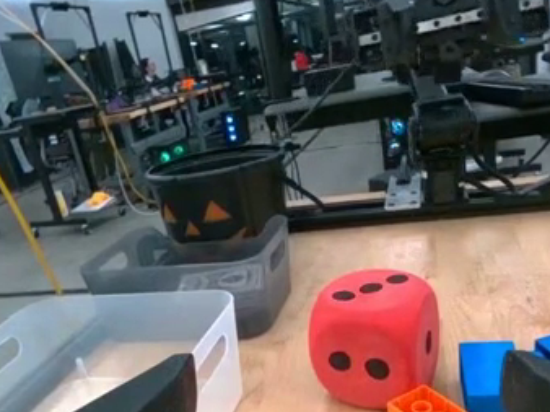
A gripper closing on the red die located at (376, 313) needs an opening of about 9.4 cm.
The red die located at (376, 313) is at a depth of 35.3 cm.
